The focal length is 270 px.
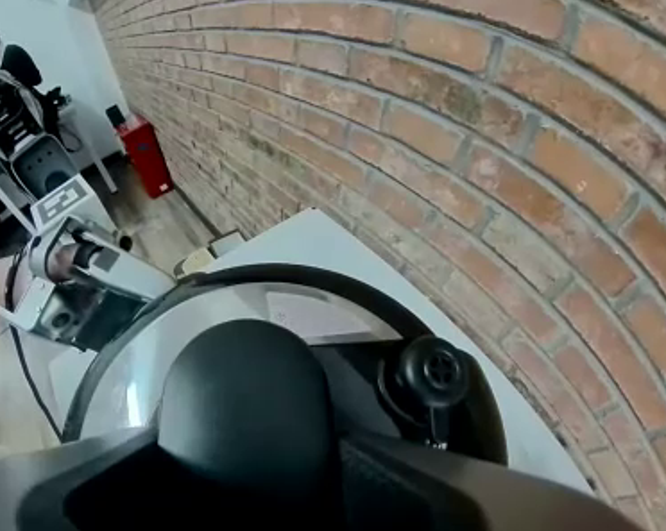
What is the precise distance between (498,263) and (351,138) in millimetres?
281

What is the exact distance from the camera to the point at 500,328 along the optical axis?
387mm

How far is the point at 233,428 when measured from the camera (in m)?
0.08

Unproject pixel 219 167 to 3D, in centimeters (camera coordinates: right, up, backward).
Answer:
(-39.0, 36.8, -90.3)

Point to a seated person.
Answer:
(27, 65)

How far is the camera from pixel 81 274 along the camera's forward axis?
0.509 feet

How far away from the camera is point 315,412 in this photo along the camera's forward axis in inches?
3.61

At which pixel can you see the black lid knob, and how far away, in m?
(244, 440), 0.077 m

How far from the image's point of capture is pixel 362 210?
19.93 inches

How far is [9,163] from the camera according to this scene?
724 millimetres

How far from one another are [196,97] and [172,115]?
0.36 m

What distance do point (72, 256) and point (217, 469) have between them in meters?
0.20

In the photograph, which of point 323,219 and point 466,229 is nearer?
point 466,229

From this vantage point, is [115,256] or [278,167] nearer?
[115,256]

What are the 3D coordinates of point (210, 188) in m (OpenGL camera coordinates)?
(-0.519, 0.353, -1.097)

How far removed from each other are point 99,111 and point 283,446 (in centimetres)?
270.8

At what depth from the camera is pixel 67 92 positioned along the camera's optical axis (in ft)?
4.20

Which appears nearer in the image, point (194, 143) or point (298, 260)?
point (298, 260)

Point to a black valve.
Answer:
(432, 372)

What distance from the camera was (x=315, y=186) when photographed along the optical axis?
1.874 ft
